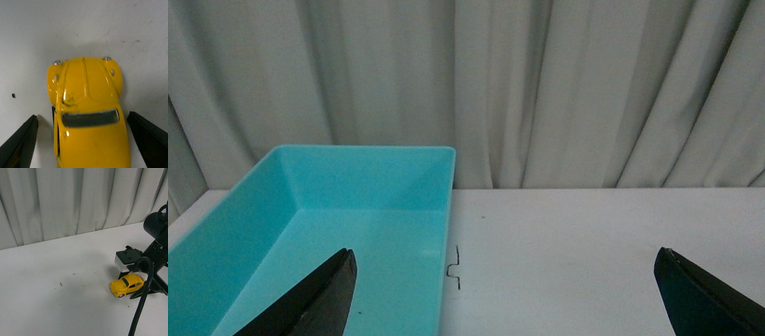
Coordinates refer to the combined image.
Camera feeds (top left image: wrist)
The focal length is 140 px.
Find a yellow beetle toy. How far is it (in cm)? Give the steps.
Pixel: (88, 112)
Edge pixels: (53, 117), (121, 110)
Span in pixels = √((121 − 53)² + (117 − 110)²) = 68 px
True span ≈ 4.0 cm
Depth = focal length × true span / span in pixels = 140 × 4.0 / 68 = 8.2 cm
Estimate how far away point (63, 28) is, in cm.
10.5
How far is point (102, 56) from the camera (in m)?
0.101
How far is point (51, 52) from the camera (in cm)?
10.4
